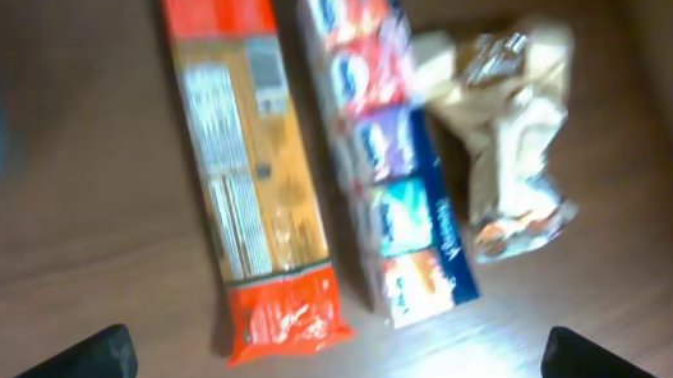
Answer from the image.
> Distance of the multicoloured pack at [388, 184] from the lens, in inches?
about 11.7 inches
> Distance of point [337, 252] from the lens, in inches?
about 13.6 inches
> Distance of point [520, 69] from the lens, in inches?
about 14.2 inches
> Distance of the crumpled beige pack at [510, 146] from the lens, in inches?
about 13.4 inches
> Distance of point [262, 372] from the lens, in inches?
about 12.8 inches
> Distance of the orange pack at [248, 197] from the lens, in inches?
about 11.9 inches
